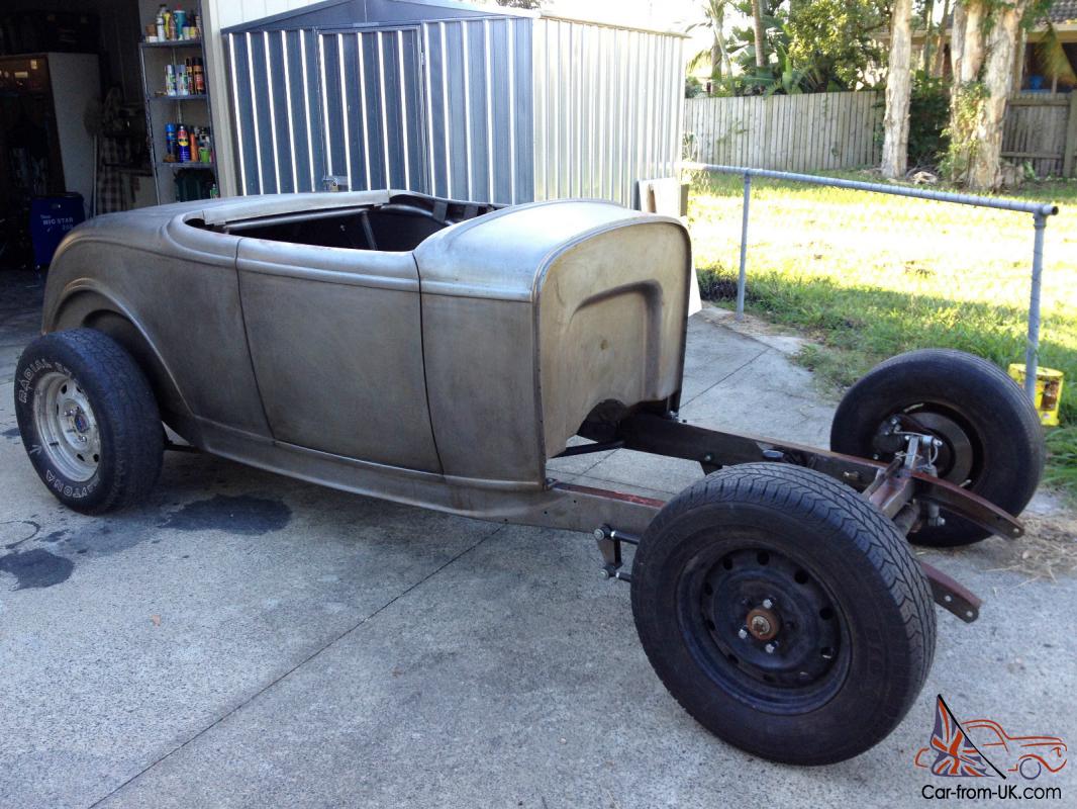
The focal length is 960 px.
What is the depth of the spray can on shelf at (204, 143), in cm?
896.1
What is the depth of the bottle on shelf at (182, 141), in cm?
898.4
